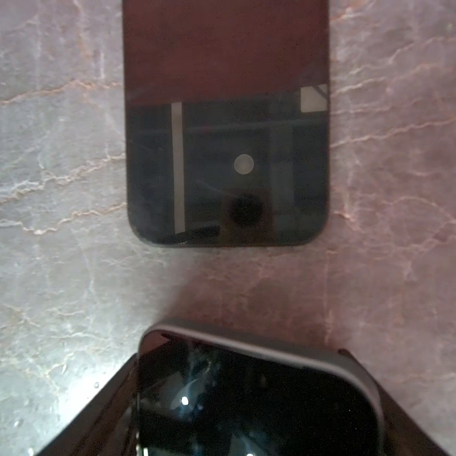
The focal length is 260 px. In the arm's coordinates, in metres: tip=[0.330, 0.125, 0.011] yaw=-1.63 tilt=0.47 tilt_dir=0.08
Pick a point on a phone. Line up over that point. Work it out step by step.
Phone: pixel (227, 65)
Spot straight below the gripper: (234, 363)
Offset right in the image ≈ -0.001 m
Offset up in the image ≈ 0.102 m
Image right, in the arm's axes = (cos(yaw), sin(yaw)) = (cos(-1.63), sin(-1.63)) = (-0.059, -0.998)
Image up, in the arm's axes = (-sin(yaw), cos(yaw)) = (0.998, -0.059)
Move = offset right × image right + offset up × image up = -0.001 × (-0.059, -0.998) + 0.102 × (0.998, -0.059) = (0.102, -0.005) m
Target = tip + move = (0.330, 0.125) + (0.102, -0.005) = (0.432, 0.120) m
Length of the move = √(0.102² + (-0.005)²) = 0.102 m
Lined up before the move (within 0.02 m)? 0.102 ≥ 0.02, so no
